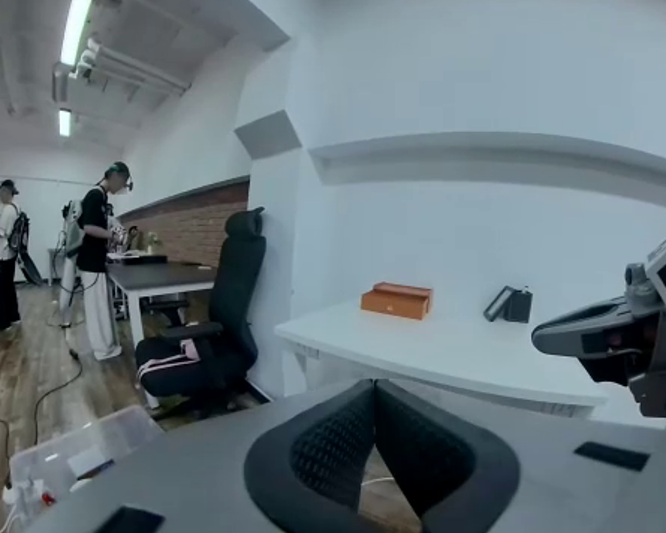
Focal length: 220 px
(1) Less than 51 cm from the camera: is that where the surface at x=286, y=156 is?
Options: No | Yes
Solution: No
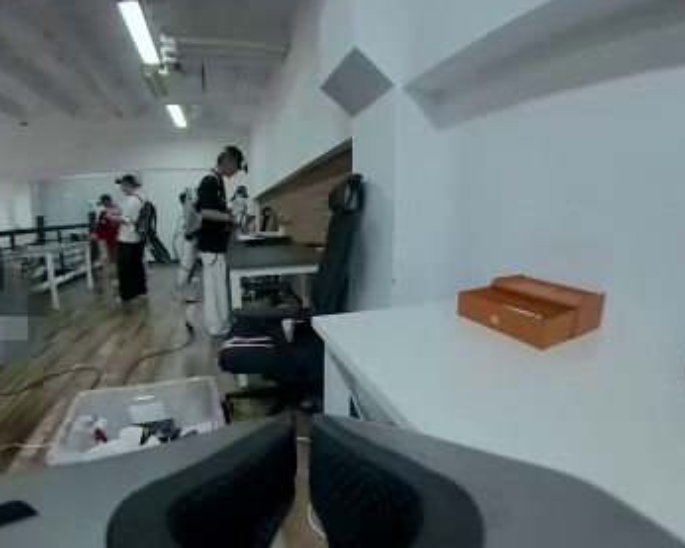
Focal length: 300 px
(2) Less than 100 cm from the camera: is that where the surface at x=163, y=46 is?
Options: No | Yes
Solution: No
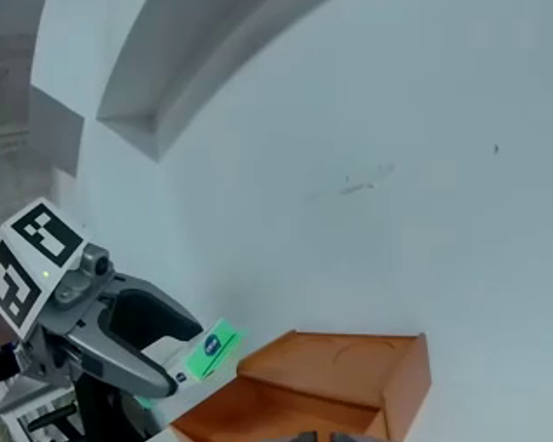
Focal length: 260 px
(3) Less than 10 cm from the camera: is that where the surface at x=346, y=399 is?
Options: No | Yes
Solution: No
